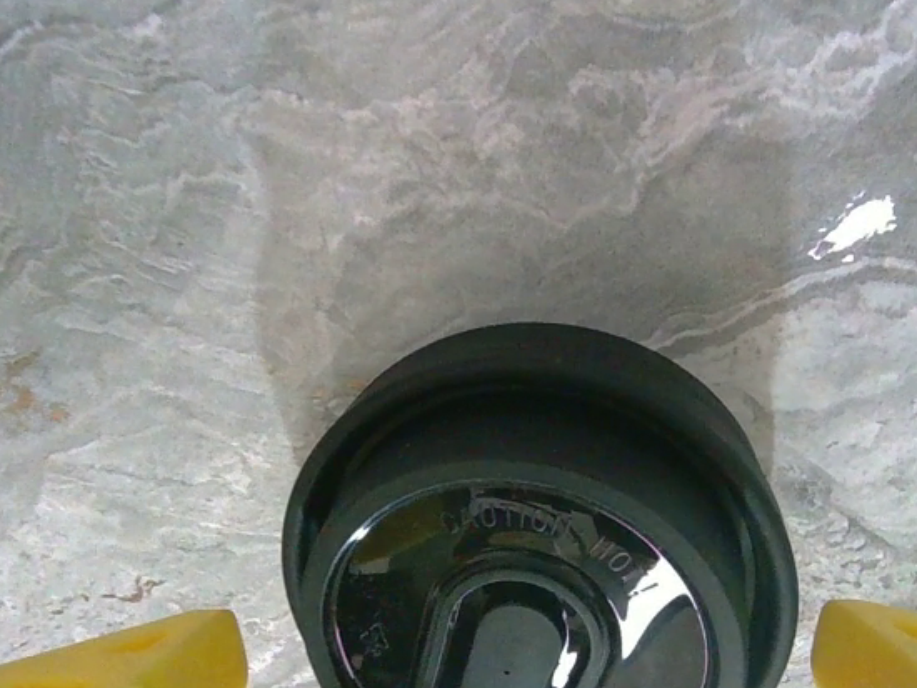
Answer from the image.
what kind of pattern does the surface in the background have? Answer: grey, stone-like veining
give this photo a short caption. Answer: dark lid between yellow gripper tips
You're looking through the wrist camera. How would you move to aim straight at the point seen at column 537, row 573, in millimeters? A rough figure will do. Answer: 1 millimeter right, 8 millimeters up
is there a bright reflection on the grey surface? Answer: yes, there's a bright white glare on the right side.
